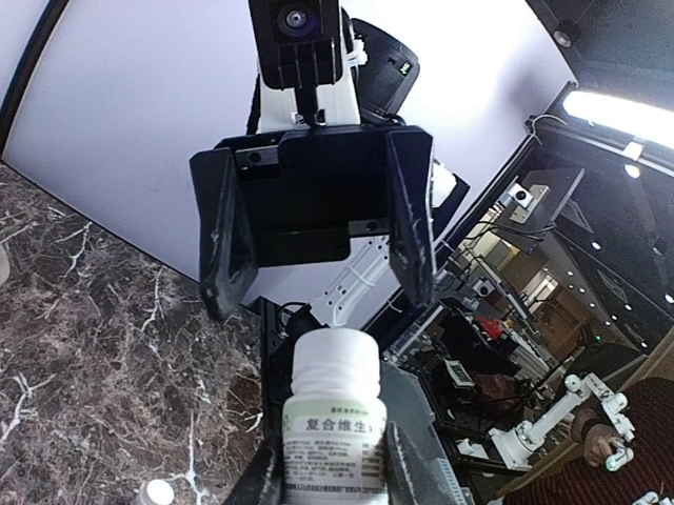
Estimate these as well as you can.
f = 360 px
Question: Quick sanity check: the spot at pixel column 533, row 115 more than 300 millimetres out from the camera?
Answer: Yes.

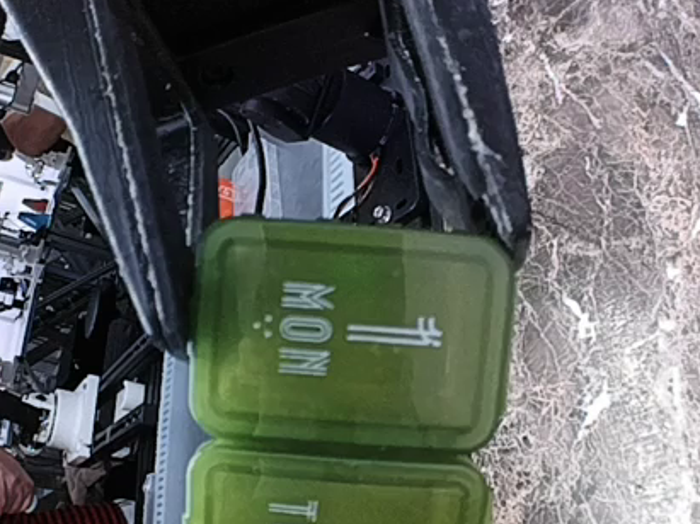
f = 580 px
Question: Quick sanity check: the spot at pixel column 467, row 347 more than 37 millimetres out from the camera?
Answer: Yes.

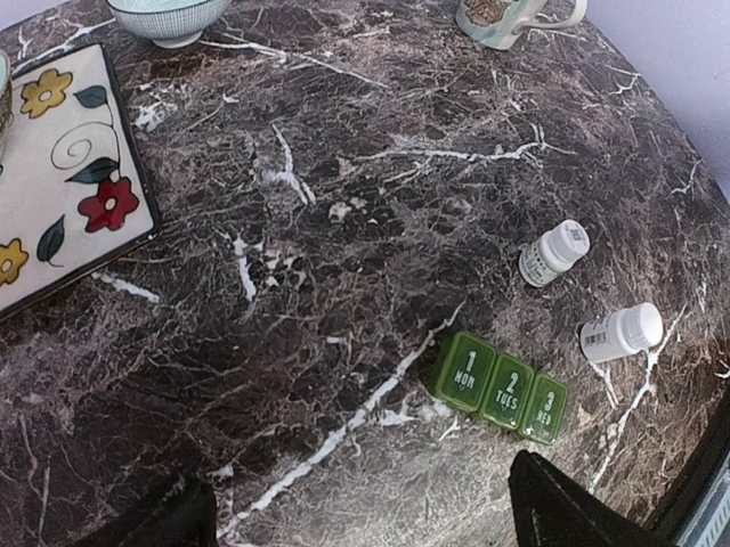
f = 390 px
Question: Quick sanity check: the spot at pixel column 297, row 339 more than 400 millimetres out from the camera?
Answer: No.

